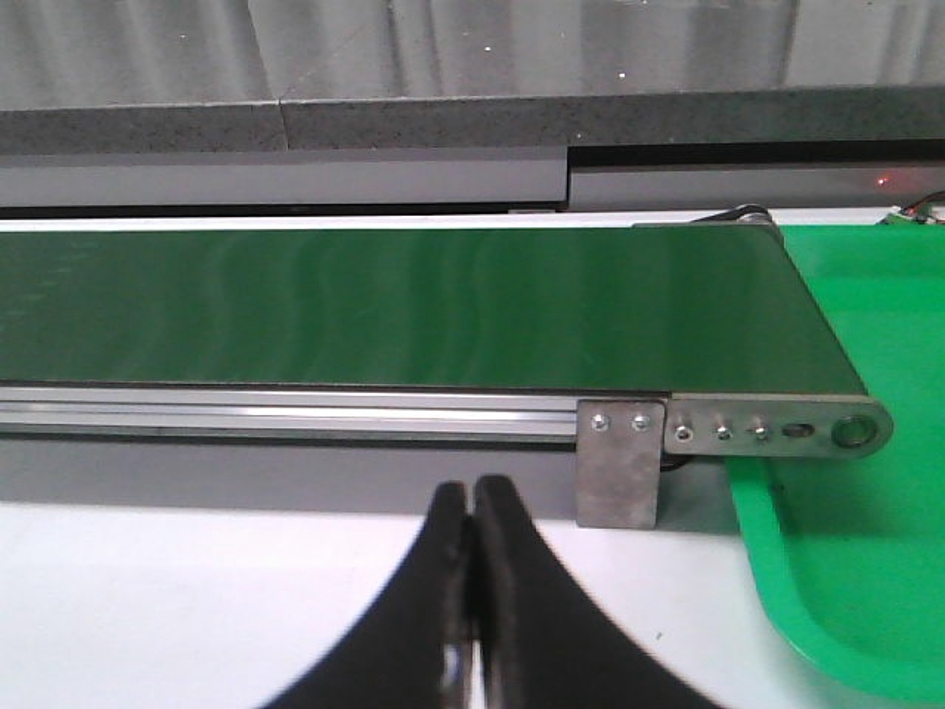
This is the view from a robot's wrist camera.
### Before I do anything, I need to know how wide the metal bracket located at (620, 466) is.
Around 3.4 cm across.

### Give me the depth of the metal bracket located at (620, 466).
The metal bracket located at (620, 466) sits about 29.6 cm away.

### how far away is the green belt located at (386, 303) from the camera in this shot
About 35.2 cm.

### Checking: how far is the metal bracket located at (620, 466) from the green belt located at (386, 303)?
Close to 13.6 cm.

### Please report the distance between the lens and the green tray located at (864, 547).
Approximately 29.6 cm.

